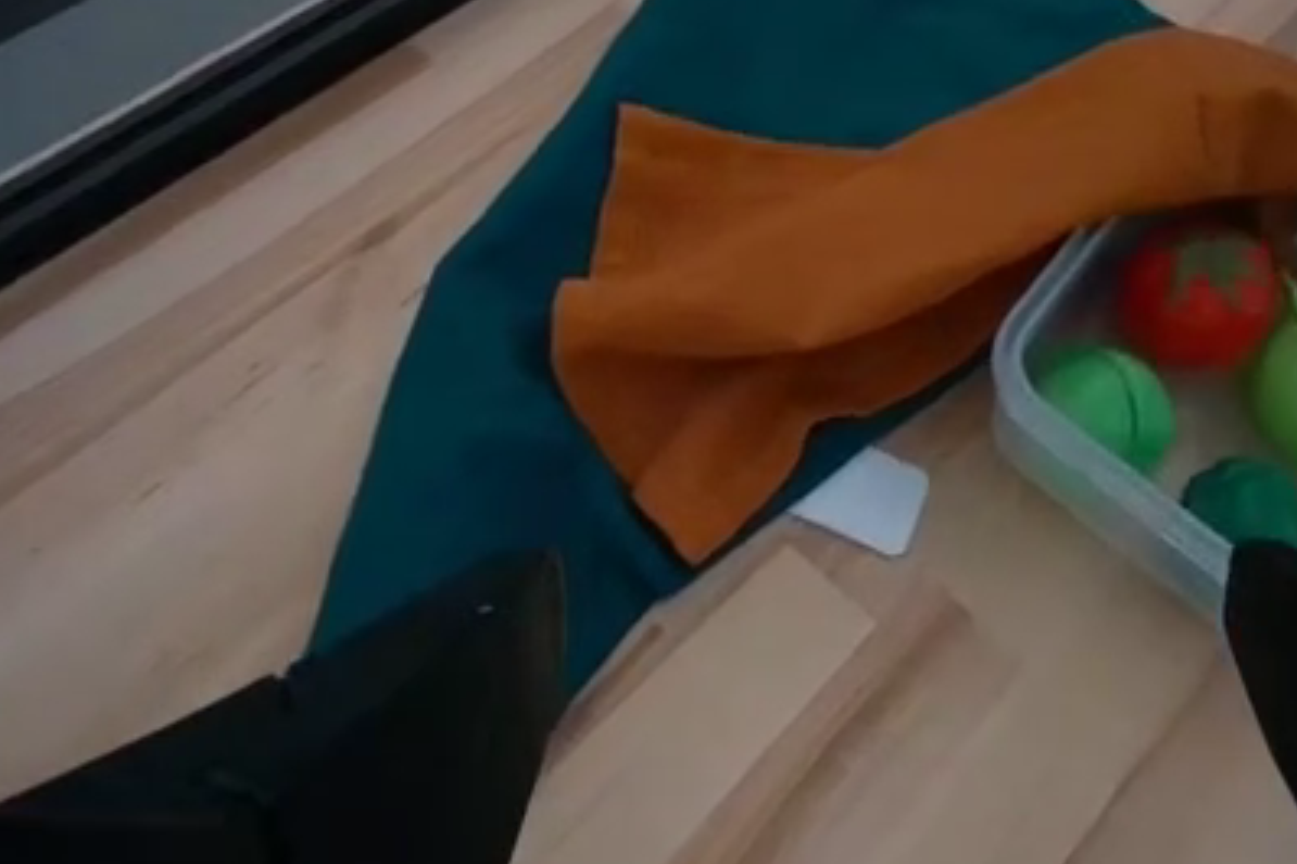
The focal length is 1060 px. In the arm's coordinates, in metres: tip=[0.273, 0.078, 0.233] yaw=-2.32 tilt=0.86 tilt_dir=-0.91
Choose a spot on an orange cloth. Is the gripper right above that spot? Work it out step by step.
Orange cloth: at (809, 272)
Spot straight below the gripper: (694, 849)
Gap right in the image ~ 0.026 m
Gap up in the image ~ 0.178 m
Image right, in the arm's axes = (cos(yaw), sin(yaw)) = (cos(-2.32), sin(-2.32)) = (-0.681, -0.732)
Image up, in the arm's axes = (-sin(yaw), cos(yaw)) = (0.732, -0.681)
Move = gap right * image right + gap up * image up = 0.026 * (-0.681, -0.732) + 0.178 * (0.732, -0.681) = (0.113, -0.140) m
Goal = tip + move = (0.273, 0.078) + (0.113, -0.140) = (0.386, -0.062) m
Length of the move = sqrt(0.113**2 + (-0.140)**2) = 0.180 m
Lined up (within 0.02 m)? 0.180 >= 0.02, so no
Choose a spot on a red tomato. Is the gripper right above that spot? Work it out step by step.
Red tomato: at (1200, 304)
Spot straight below the gripper: (694, 849)
Gap right in the image ~ 0.165 m
Gap up in the image ~ 0.177 m
Image right, in the arm's axes = (cos(yaw), sin(yaw)) = (cos(-2.32), sin(-2.32)) = (-0.681, -0.732)
Image up, in the arm's axes = (-sin(yaw), cos(yaw)) = (0.732, -0.681)
Move = gap right * image right + gap up * image up = 0.165 * (-0.681, -0.732) + 0.177 * (0.732, -0.681) = (0.017, -0.241) m
Goal = tip + move = (0.273, 0.078) + (0.017, -0.241) = (0.290, -0.163) m
Length of the move = sqrt(0.017**2 + (-0.241)**2) = 0.242 m
Lined up (within 0.02 m)? 0.242 >= 0.02, so no
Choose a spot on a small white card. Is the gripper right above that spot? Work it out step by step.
Small white card: at (868, 500)
Spot straight below the gripper: (694, 849)
Gap right in the image ~ 0.054 m
Gap up in the image ~ 0.115 m
Image right, in the arm's axes = (cos(yaw), sin(yaw)) = (cos(-2.32), sin(-2.32)) = (-0.681, -0.732)
Image up, in the arm's axes = (-sin(yaw), cos(yaw)) = (0.732, -0.681)
Move = gap right * image right + gap up * image up = 0.054 * (-0.681, -0.732) + 0.115 * (0.732, -0.681) = (0.047, -0.118) m
Goal = tip + move = (0.273, 0.078) + (0.047, -0.118) = (0.320, -0.040) m
Length of the move = sqrt(0.047**2 + (-0.118)**2) = 0.127 m
Lined up (within 0.02 m)? 0.127 >= 0.02, so no
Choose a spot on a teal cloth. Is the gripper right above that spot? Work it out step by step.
Teal cloth: at (874, 1)
Spot straight below the gripper: (694, 849)
Gap right in the image ~ 0.059 m
Gap up in the image ~ 0.345 m
Image right, in the arm's axes = (cos(yaw), sin(yaw)) = (cos(-2.32), sin(-2.32)) = (-0.681, -0.732)
Image up, in the arm's axes = (-sin(yaw), cos(yaw)) = (0.732, -0.681)
Move = gap right * image right + gap up * image up = 0.059 * (-0.681, -0.732) + 0.345 * (0.732, -0.681) = (0.212, -0.278) m
Goal = tip + move = (0.273, 0.078) + (0.212, -0.278) = (0.485, -0.200) m
Length of the move = sqrt(0.212**2 + (-0.278)**2) = 0.350 m
Lined up (within 0.02 m)? 0.350 >= 0.02, so no
